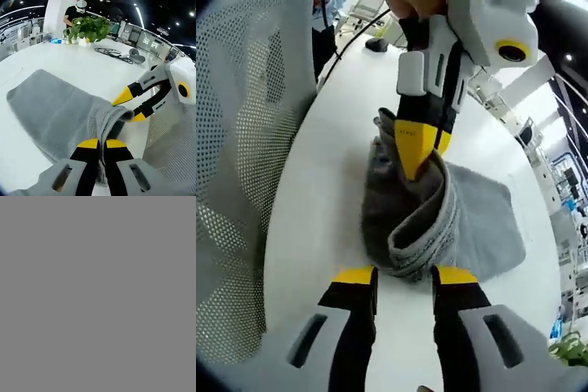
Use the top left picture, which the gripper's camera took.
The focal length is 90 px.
more distant: the potted plant at (88, 29) or the grey towel at (51, 110) - the potted plant
viewer distance to the white table at (59, 61) - 38 cm
farther target (the spot at pixel (83, 125), the spot at pixel (80, 30)) - the spot at pixel (80, 30)
depth reading for the spot at pixel (159, 51) - 391 cm
the grey towel at (51, 110) to the spot at pixel (159, 51) straight line - 624 cm
